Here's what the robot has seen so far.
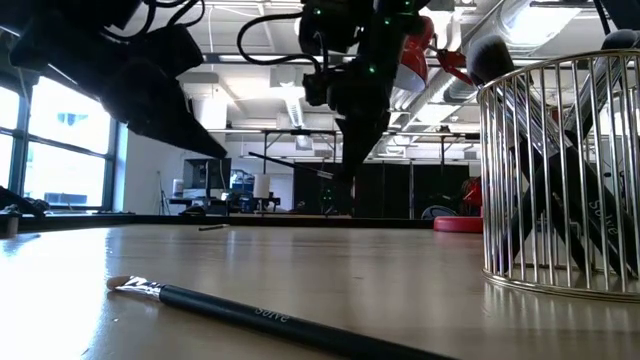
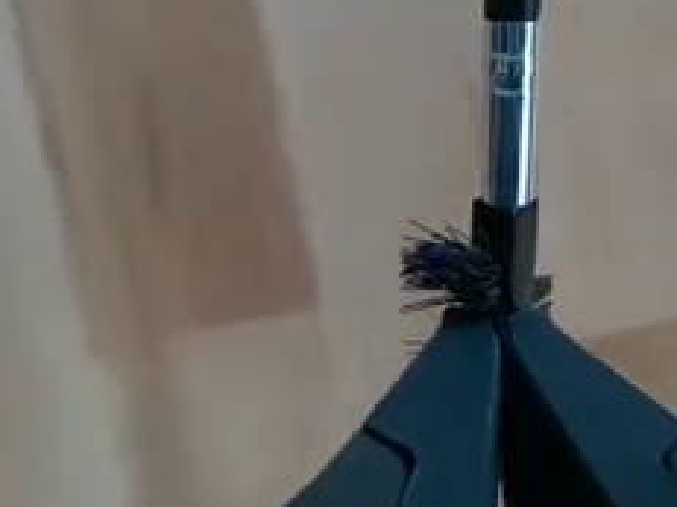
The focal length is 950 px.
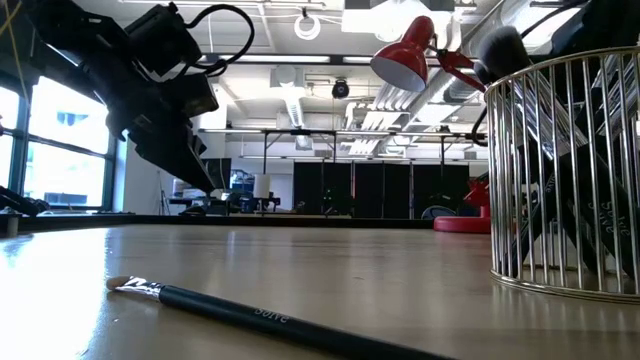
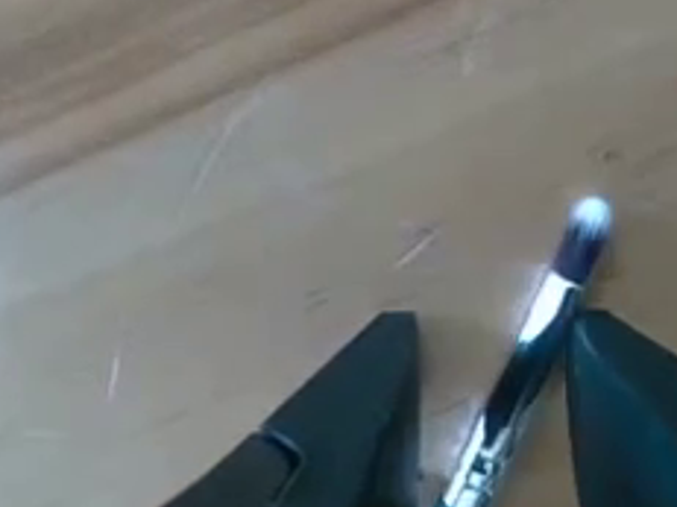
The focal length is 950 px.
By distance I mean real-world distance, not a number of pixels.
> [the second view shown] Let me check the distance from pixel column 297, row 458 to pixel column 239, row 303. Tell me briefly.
Straight line: 3.3 centimetres.
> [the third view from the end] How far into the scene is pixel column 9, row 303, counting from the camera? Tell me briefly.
About 18.3 centimetres.
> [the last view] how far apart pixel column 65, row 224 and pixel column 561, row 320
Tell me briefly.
Approximately 5.6 centimetres.
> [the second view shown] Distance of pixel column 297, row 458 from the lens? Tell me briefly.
Maybe 19.0 centimetres.
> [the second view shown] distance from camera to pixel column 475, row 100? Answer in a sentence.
It's about 18.2 centimetres away.
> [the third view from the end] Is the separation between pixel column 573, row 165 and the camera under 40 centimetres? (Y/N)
Y.
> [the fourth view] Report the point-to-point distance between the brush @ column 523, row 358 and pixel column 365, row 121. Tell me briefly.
Close to 3.3 centimetres.
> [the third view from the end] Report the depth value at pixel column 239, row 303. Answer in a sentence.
The camera is 18.5 centimetres from pixel column 239, row 303.
